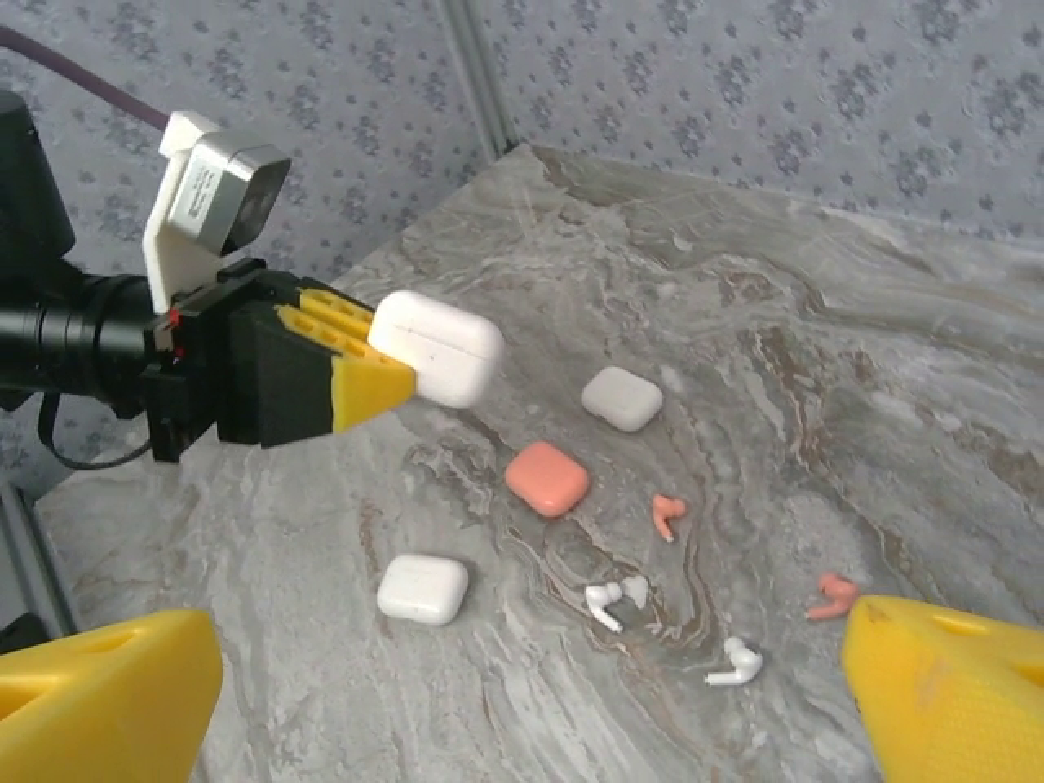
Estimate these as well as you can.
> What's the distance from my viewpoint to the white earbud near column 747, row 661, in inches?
13.4 inches
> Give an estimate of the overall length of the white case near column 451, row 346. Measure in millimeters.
57 millimeters
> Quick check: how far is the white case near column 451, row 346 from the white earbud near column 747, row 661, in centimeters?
23.2 centimeters
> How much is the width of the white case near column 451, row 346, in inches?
1.6 inches
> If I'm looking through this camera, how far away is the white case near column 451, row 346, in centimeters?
28.2 centimeters
